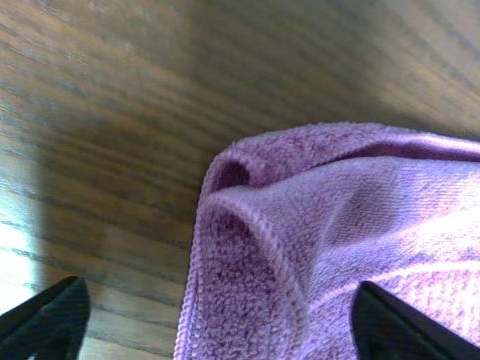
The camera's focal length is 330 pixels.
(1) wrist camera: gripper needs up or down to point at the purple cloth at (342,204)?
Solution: Up
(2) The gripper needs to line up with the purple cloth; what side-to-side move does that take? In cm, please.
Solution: Right: 4.3 centimetres
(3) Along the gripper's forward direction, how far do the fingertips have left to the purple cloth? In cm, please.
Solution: 2.4 centimetres
